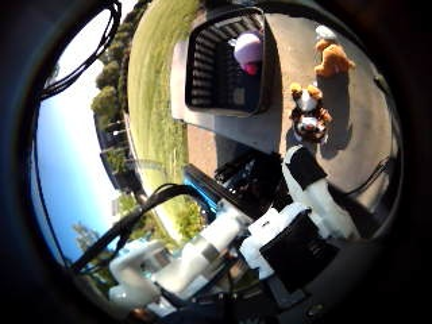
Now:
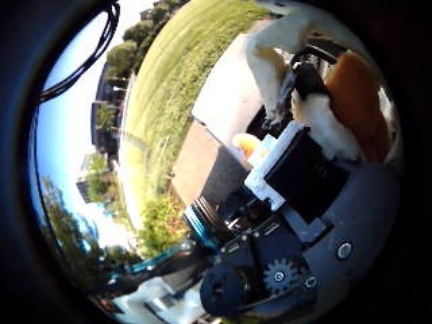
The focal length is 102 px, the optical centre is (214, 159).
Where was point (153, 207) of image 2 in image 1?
[184, 215]
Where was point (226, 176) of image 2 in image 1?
[230, 158]
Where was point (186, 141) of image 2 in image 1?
[189, 145]
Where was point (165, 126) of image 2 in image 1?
[169, 142]
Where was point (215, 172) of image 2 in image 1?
[220, 159]
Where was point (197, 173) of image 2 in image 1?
[208, 168]
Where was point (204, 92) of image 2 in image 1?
[173, 98]
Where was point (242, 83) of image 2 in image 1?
hidden
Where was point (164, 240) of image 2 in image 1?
hidden
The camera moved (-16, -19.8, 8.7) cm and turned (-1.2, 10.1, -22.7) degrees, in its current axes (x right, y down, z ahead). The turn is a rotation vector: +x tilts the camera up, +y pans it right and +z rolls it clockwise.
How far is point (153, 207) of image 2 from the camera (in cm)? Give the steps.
Match in image 1: (184, 215)
Lens distortion: too large to triangulate
Depth ≈ 170.9 cm
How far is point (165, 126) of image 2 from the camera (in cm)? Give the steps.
Match in image 1: (169, 142)
Lens distortion: too large to triangulate
Depth ≈ 202.2 cm
